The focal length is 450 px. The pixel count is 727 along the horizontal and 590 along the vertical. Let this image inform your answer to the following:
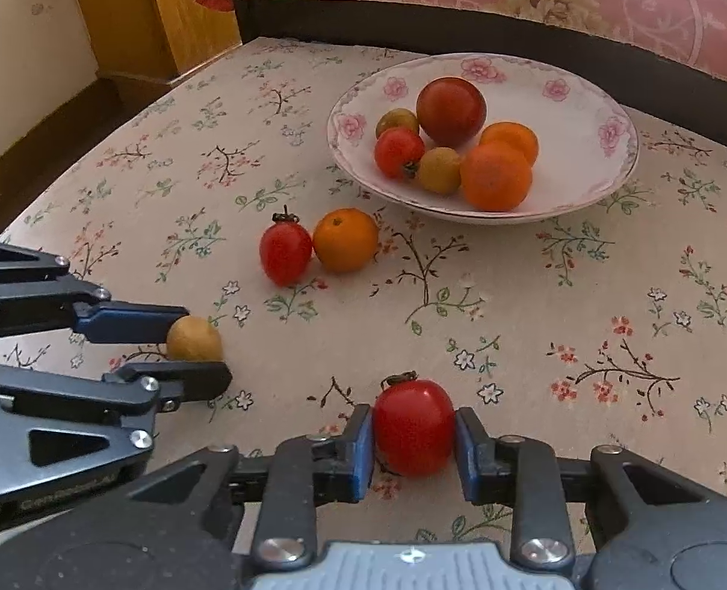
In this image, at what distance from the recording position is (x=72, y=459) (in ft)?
0.315

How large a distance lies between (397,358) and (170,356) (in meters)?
0.098

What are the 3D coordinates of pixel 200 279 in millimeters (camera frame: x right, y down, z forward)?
(-89, -9, 233)

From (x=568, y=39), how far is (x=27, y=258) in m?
0.365

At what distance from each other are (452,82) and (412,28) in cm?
15.6

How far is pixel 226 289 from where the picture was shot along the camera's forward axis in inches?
8.88

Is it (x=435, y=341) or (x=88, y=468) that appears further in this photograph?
(x=435, y=341)

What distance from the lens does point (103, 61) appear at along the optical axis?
35.57 inches

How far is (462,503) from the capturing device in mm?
146

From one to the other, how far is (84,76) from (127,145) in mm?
921

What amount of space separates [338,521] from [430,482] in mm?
37

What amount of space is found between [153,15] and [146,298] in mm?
728

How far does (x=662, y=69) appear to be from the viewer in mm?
240

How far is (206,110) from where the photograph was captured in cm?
35.2

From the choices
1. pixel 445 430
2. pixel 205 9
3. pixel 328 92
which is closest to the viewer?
pixel 445 430

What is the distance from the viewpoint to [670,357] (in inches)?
6.38

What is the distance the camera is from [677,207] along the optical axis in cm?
21.4

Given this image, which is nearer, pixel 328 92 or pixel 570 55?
pixel 570 55

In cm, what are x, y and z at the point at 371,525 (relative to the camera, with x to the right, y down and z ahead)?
(0.1, 8.3, 14.7)

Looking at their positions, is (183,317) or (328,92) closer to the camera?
(183,317)

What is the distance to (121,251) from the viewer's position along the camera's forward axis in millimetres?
257

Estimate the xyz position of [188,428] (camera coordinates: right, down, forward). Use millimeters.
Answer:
(-78, 57, 181)

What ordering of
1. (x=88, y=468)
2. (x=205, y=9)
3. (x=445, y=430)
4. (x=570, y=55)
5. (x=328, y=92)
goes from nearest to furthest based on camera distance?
(x=88, y=468) < (x=445, y=430) < (x=570, y=55) < (x=328, y=92) < (x=205, y=9)
